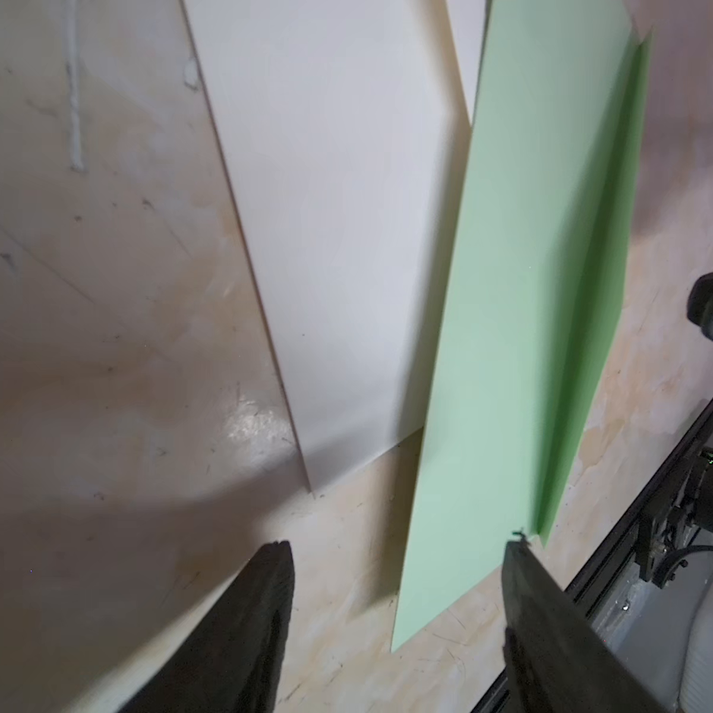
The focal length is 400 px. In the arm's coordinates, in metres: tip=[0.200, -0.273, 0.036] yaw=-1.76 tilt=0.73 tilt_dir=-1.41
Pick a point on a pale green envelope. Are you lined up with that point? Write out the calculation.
Pale green envelope: at (532, 310)
Where the gripper would land, going straight down: (330, 511)
Error right in the image ≈ 0.080 m
Error up in the image ≈ 0.047 m
Image right, in the arm's axes = (cos(yaw), sin(yaw)) = (cos(-1.76), sin(-1.76)) = (-0.188, -0.982)
Image up, in the arm's axes = (-sin(yaw), cos(yaw)) = (0.982, -0.188)
Move = error right × image right + error up × image up = 0.080 × (-0.188, -0.982) + 0.047 × (0.982, -0.188) = (0.031, -0.087) m
Goal = tip + move = (0.200, -0.273) + (0.031, -0.087) = (0.231, -0.360) m
Length of the move = √(0.031² + (-0.087)²) = 0.092 m
Lined up (within 0.02 m)? 0.092 ≥ 0.02, so no
